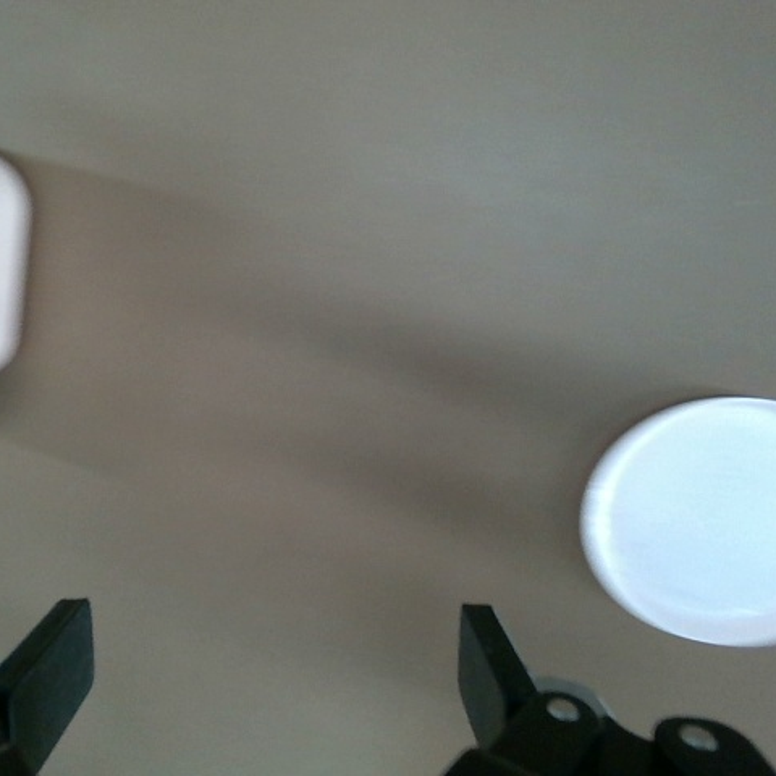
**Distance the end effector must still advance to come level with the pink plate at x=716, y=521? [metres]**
0.275

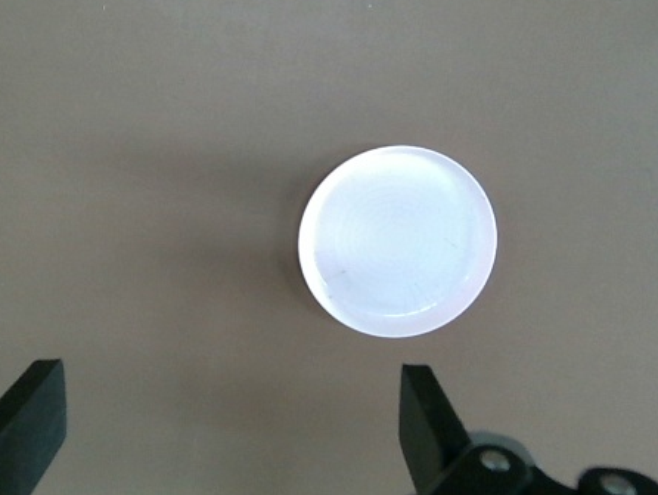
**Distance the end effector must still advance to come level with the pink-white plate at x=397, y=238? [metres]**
0.376

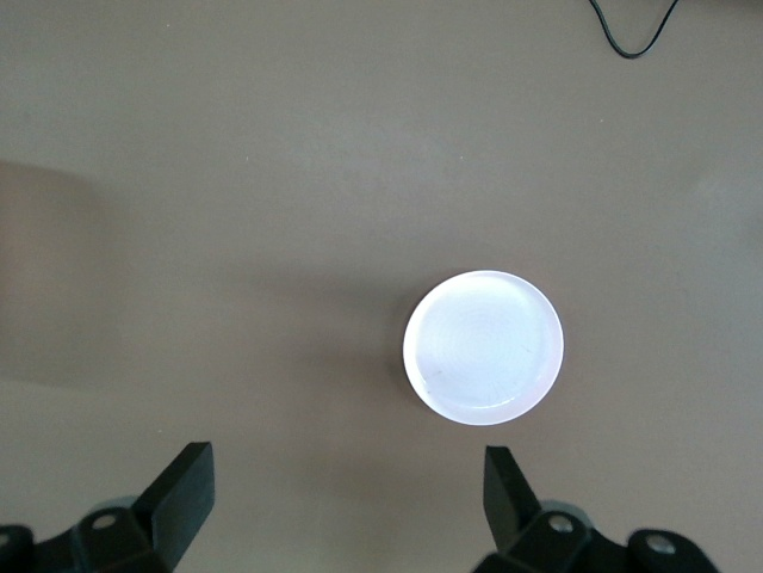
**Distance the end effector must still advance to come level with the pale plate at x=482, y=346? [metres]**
0.376

